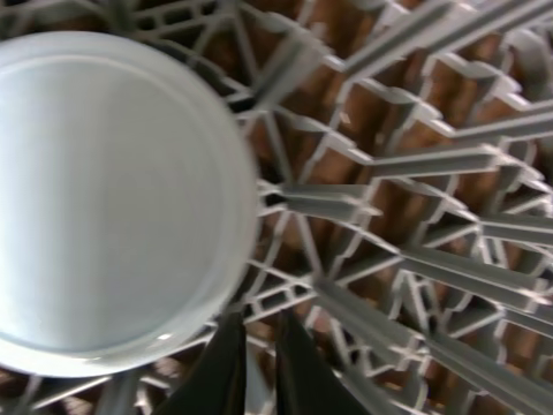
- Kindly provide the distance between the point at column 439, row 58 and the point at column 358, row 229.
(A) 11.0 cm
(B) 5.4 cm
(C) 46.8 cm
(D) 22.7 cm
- (A)
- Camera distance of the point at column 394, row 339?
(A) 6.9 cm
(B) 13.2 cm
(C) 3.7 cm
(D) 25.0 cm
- (B)
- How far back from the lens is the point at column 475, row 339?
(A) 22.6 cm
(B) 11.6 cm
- (A)
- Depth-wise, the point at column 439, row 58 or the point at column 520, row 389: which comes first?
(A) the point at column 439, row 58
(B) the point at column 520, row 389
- (B)
